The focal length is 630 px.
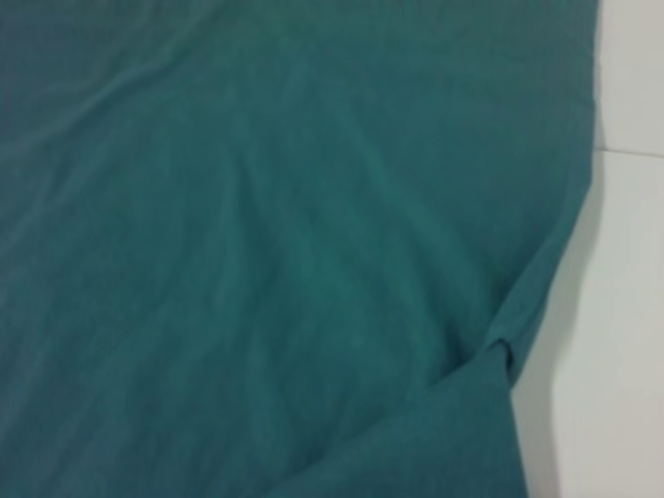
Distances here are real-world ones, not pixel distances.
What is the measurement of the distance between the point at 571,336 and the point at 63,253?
21.7cm

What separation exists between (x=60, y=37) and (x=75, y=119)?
0.287 feet

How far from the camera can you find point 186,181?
306 millimetres

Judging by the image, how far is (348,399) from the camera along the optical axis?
229 mm

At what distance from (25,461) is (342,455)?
11.0 centimetres

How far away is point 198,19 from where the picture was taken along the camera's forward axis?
40.0 centimetres

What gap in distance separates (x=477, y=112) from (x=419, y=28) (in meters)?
0.085

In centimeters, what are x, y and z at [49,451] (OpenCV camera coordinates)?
(-10.1, 7.0, 22.1)

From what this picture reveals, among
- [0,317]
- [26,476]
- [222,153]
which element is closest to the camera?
[26,476]

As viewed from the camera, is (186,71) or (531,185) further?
(186,71)

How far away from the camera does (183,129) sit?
33.1 centimetres

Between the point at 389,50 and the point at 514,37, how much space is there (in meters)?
0.073

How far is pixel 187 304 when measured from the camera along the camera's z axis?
0.849 ft

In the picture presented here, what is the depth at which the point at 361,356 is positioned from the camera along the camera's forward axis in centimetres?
24.0

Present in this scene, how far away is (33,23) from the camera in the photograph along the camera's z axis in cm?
40.8

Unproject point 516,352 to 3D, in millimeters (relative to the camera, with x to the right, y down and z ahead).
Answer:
(67, 38, 238)

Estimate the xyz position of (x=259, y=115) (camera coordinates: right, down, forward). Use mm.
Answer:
(-42, -72, 335)

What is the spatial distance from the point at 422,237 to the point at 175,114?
0.508ft

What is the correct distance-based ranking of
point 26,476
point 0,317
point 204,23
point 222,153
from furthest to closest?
point 204,23 > point 222,153 > point 0,317 > point 26,476

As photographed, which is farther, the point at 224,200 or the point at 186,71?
the point at 186,71

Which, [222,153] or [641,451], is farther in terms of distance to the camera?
[222,153]

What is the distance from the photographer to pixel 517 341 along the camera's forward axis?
0.240m

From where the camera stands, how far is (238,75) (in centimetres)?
35.9
